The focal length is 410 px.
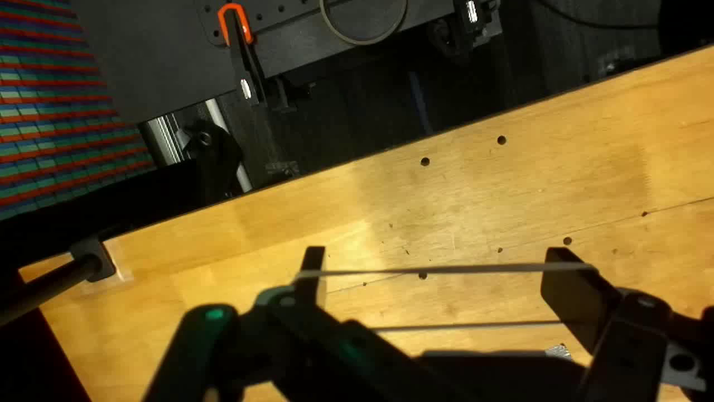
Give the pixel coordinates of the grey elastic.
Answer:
[446, 269]

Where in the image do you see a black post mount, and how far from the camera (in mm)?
(93, 259), 533 mm

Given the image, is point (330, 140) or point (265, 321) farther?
point (330, 140)

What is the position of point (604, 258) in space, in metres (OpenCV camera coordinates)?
(0.268, 0.061, 0.449)

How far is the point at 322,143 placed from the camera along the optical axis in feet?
4.727

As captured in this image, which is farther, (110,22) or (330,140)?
(330,140)

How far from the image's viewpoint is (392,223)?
47.3 cm

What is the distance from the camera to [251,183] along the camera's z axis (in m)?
1.544

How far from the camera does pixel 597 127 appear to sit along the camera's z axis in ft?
1.349

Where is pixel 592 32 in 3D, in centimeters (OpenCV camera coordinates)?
(68.9, -50.7, 121.6)

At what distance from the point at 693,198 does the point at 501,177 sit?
190 millimetres

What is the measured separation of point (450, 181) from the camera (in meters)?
0.449

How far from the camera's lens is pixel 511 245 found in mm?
460

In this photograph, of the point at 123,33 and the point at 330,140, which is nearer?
the point at 123,33

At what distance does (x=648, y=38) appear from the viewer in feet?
3.941

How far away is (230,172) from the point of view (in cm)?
150.9

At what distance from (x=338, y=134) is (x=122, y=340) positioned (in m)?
0.980

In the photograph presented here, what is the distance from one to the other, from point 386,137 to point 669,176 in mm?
1027

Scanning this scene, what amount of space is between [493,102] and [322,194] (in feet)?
3.306
